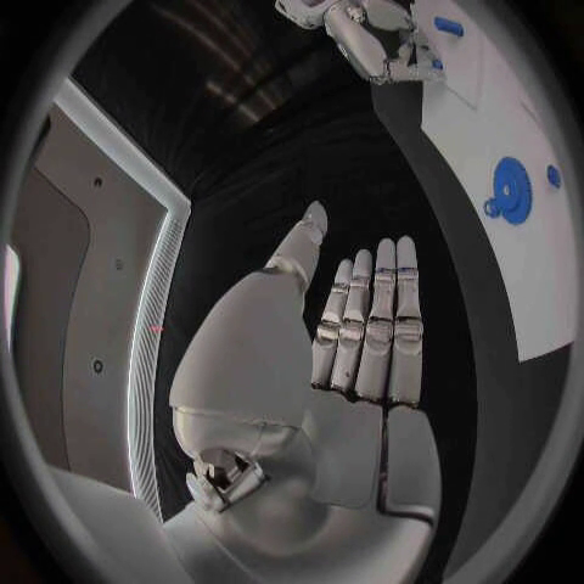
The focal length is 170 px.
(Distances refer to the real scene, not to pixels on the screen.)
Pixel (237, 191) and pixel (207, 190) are 51.8 centimetres apart.
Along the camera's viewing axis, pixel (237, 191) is 112.7 centimetres out.
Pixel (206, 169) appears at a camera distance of 124.6 centimetres.
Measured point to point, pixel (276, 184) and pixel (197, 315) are 88.4 centimetres apart.
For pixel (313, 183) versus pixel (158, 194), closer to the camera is pixel (313, 183).
